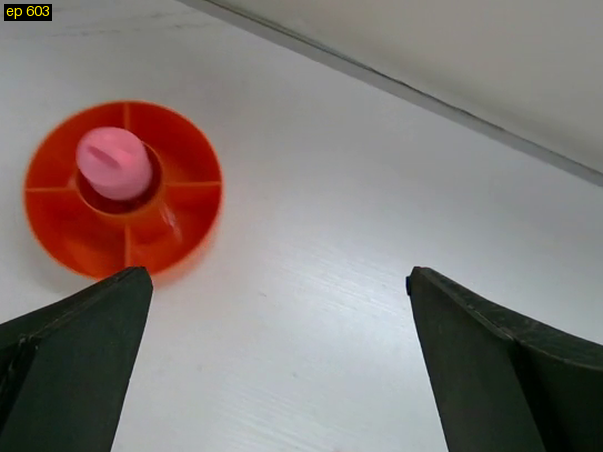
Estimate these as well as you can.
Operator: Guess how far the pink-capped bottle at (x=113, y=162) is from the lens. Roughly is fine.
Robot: 274 mm
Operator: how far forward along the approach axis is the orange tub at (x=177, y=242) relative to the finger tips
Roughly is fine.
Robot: 141 mm
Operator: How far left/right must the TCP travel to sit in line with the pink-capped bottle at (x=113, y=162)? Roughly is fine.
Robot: 109 mm left
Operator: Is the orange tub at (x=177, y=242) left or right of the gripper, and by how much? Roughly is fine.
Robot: 95 mm left
